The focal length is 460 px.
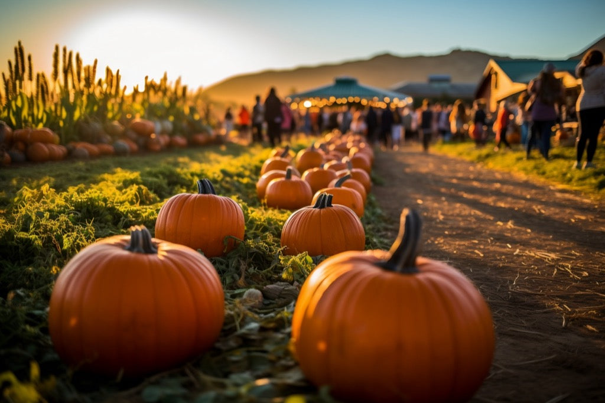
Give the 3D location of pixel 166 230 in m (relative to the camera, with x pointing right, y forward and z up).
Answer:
(-1.13, 3.79, -0.24)

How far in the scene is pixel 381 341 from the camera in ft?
5.92

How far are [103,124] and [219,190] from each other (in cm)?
707

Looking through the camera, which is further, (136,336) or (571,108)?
(571,108)

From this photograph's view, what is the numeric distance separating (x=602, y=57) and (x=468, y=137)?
19.6 metres

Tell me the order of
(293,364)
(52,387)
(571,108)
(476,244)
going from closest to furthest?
1. (52,387)
2. (293,364)
3. (476,244)
4. (571,108)

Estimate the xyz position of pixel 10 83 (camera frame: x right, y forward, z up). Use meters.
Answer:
(-6.10, 9.55, 2.47)

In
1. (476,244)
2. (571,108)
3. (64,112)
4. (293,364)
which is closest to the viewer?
(293,364)

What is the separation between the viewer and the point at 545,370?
246 cm

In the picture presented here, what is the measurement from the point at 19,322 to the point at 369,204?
18.2 feet

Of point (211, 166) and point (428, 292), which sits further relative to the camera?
point (211, 166)

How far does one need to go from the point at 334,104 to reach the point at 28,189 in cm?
4115

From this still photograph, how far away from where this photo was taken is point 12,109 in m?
9.35

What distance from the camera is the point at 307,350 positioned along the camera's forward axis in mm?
1968

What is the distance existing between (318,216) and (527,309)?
5.69 ft

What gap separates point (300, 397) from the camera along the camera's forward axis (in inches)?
60.7

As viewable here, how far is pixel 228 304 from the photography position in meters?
2.78

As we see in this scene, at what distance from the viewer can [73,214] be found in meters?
4.18

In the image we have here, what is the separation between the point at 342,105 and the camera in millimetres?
45406

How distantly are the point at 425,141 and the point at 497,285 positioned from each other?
1689 cm

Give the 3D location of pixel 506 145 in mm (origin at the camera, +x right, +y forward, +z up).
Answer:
(7287, 16344, 2020)

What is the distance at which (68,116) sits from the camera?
1052cm

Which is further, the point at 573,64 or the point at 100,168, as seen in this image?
the point at 573,64
